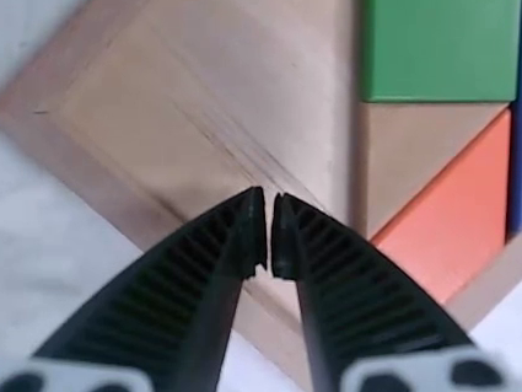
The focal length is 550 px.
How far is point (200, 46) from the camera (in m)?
0.129
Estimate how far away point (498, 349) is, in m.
0.147
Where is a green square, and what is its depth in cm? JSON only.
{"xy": [441, 4], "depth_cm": 12.5}
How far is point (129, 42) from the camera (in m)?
0.128
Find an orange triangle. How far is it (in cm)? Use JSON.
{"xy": [446, 234], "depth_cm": 13.2}
